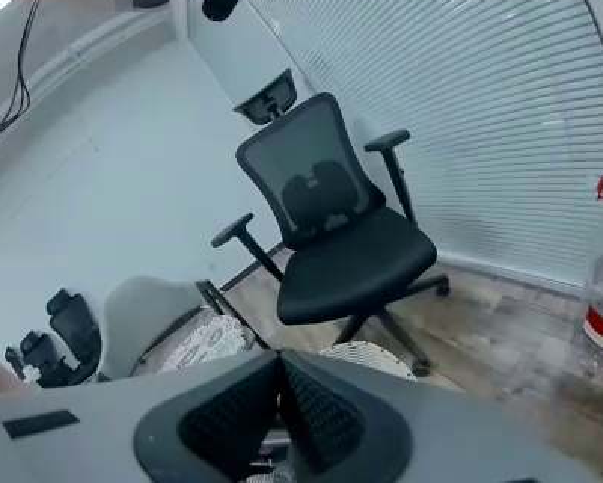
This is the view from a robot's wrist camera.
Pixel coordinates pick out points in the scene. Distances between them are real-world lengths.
### From the spot at pixel column 367, row 135, how far is the spot at pixel column 125, row 199?
~2.23 m

### Relative to the camera, is the spot at pixel column 459, row 366 farther off than the spot at pixel column 125, row 199? (yes/no)
no

### The spot at pixel column 139, row 95 and the spot at pixel column 192, row 100: distance?
~0.56 m

### How far away from the viewer does the spot at pixel column 367, row 135 sit?
~1.03 m

